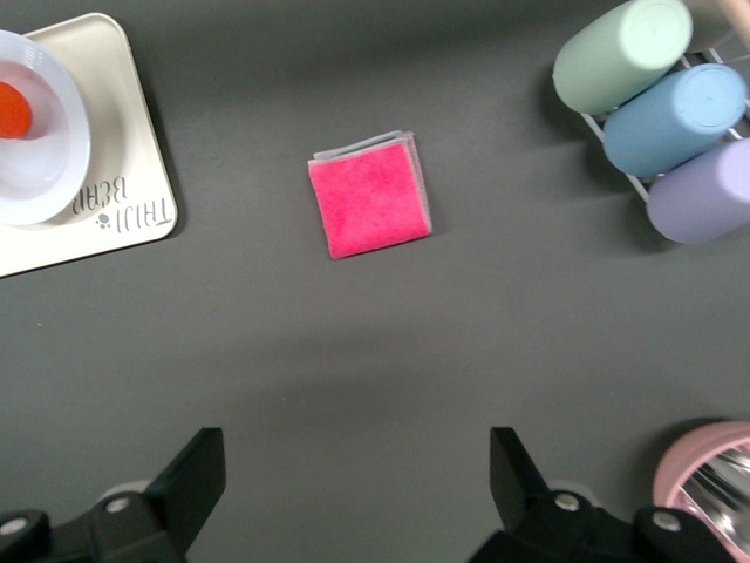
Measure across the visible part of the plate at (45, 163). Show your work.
Physical span ≈ 19.8 cm
Edges: (45, 49), (45, 219)
Span in the image = 219 − 49 = 170 px
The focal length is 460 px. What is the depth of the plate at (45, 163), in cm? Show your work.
Distance = focal length × physical span ÷ span in the image = 460 × 19.8 ÷ 170 = 53.6 cm
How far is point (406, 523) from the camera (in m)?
0.61
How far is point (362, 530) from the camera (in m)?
0.62
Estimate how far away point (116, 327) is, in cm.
60.7
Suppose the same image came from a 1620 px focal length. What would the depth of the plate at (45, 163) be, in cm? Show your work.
Distance = focal length × physical span ÷ span in the image = 1620 × 19.8 ÷ 170 = 188.7 cm
